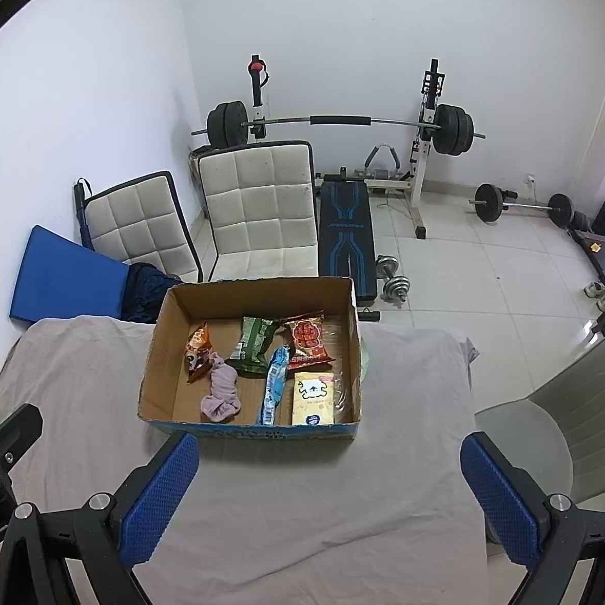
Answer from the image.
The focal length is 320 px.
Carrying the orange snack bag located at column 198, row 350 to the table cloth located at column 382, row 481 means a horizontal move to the right in the frame.
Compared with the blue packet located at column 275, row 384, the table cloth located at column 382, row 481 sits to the right in the photo.
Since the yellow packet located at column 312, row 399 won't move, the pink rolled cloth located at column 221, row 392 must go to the right in the image to meet it.
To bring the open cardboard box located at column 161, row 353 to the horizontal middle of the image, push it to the right.
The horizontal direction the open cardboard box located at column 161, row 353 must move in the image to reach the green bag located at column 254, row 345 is right.
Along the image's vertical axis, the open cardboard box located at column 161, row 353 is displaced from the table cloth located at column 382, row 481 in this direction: up.
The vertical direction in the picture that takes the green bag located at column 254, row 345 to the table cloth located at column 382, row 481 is down.
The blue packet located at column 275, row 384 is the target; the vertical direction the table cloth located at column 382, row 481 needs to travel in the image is up.
